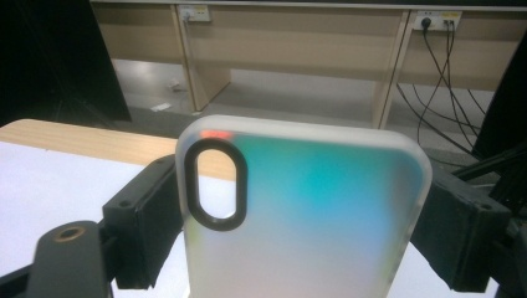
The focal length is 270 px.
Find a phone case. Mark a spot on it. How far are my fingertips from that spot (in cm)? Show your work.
Where the fingertips would meet: pixel (284, 164), depth ≈ 11.2 cm
Phone case: pixel (312, 239), depth ≈ 8.1 cm
Forward = object depth - fingertip depth = 8.1 - 11.2 = -3.1 cm
Right of the fingertips ≈ 0.6 cm
Down from the fingertips ≈ 2.0 cm
Total distance = sqrt(forward^2 + right^2 + down^2) = sqrt((-3.1)^2 + 0.6^2 + 2.0^2) = 3.7 cm
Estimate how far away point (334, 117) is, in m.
1.76
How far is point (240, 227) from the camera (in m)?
0.08
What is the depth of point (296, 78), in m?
2.28
